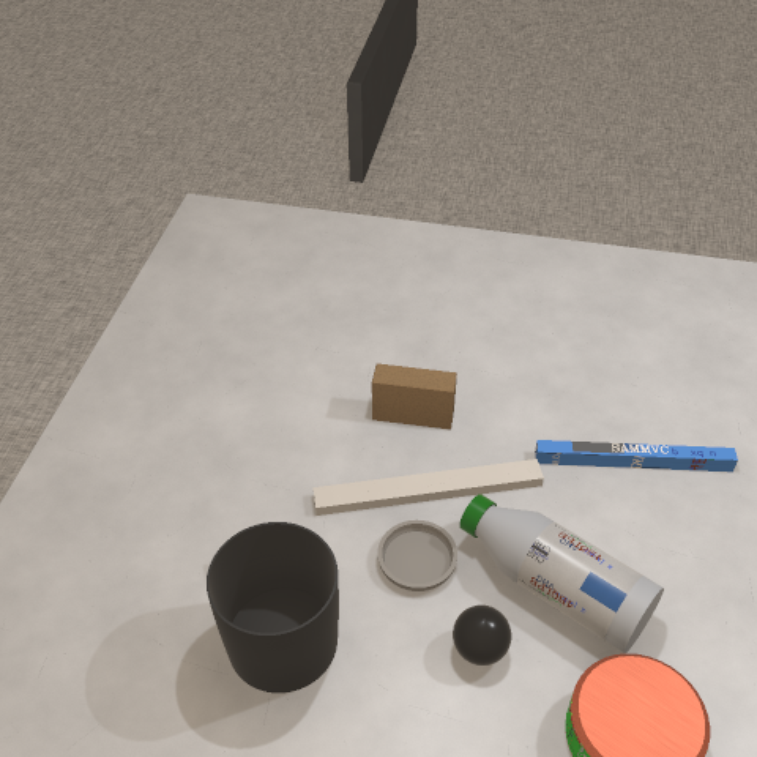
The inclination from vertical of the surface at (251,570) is 2 degrees.
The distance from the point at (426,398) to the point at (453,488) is 79 millimetres.
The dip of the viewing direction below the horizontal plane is 46 degrees.
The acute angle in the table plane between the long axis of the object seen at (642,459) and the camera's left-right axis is 3 degrees.
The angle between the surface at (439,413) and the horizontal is 90 degrees.
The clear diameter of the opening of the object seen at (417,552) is 52 millimetres.
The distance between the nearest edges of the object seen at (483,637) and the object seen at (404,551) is 35 millimetres.
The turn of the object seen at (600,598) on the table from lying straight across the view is 39 degrees.
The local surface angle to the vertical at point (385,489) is 89 degrees.
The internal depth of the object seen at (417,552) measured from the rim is 8 millimetres.
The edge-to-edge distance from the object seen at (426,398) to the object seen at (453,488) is 49 millimetres.
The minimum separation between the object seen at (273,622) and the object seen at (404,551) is 47 millimetres.
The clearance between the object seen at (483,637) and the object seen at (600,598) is 30 millimetres.
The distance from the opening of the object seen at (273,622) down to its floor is 76 millimetres.
